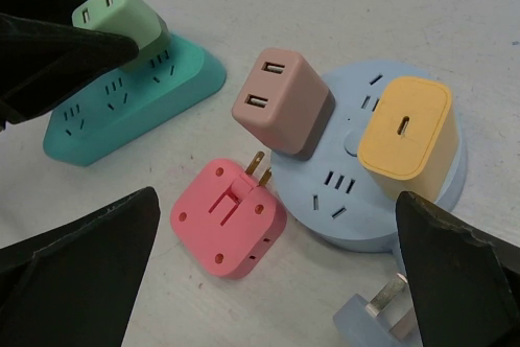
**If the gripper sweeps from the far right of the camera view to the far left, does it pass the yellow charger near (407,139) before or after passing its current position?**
before

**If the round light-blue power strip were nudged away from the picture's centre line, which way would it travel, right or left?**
right

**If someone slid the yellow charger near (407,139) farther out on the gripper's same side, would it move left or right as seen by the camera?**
right

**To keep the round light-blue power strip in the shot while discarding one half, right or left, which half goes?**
left

